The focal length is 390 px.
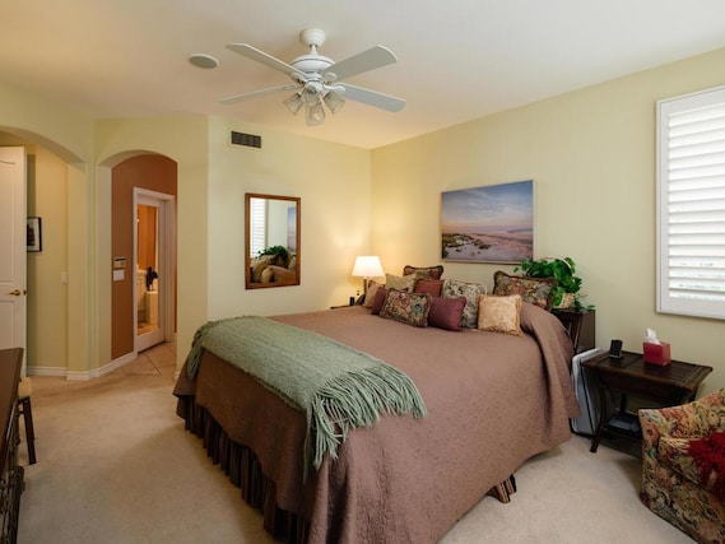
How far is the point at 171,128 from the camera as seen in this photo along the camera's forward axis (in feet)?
12.6

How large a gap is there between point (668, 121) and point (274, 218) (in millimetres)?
3496

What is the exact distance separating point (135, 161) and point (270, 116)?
2044 millimetres

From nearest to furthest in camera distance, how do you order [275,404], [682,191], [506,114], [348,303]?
[275,404], [682,191], [506,114], [348,303]

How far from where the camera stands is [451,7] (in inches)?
85.2

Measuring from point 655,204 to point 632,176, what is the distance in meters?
0.27

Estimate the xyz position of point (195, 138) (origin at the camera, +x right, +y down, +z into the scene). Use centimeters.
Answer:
(-166, -132, 381)

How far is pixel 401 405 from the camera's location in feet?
5.79

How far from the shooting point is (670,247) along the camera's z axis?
9.53 feet

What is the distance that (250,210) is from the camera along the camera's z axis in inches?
162

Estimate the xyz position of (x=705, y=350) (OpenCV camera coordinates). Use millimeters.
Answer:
(2348, 544, 2815)

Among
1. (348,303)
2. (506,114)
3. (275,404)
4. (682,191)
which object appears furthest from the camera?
(348,303)

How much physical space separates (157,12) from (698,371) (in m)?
3.96

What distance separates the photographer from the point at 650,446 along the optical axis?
225 cm

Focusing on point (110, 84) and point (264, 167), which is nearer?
point (110, 84)

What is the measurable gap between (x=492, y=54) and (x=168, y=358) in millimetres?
4779

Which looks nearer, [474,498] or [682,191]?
[474,498]

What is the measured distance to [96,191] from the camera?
3977mm

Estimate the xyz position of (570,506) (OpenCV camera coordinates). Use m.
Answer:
(1.14, 1.30, 2.22)

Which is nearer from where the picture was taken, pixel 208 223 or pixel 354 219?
pixel 208 223

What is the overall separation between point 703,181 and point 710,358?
1.20m

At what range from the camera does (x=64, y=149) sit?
11.8 ft

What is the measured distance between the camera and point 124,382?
3.96m
